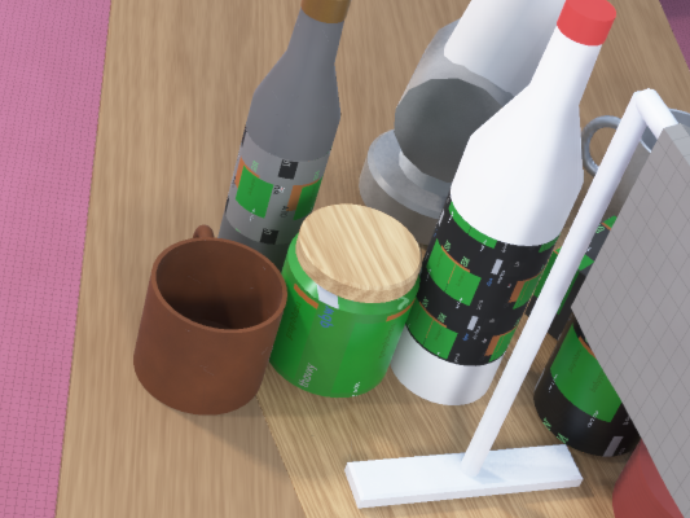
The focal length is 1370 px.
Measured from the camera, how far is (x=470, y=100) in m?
0.981

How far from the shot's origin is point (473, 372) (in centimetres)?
92.2

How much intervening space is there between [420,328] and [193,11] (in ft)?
1.483

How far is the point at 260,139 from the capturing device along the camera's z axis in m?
0.908

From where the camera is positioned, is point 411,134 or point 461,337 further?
point 411,134

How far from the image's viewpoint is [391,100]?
47.34 inches

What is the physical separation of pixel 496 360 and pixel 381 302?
0.365 feet

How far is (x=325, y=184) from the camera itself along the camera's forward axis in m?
1.091

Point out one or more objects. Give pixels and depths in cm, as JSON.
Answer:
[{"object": "jar", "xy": [345, 299], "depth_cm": 86.0}, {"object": "mug", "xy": [216, 299], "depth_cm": 92.7}, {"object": "bottle", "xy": [290, 128], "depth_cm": 89.3}]

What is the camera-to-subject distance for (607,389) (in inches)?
35.11

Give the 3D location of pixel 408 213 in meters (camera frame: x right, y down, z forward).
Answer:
(0.048, -0.035, 1.044)

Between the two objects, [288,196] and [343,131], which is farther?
[343,131]

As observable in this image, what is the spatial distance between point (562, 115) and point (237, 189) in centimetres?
24.8

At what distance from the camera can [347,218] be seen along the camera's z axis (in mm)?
896

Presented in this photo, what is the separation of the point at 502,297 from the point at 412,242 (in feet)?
0.229

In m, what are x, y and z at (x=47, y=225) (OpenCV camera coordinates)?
(-0.452, -0.050, 2.110)

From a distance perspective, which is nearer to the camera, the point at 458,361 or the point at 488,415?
the point at 488,415

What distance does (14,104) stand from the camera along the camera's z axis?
2.309 metres
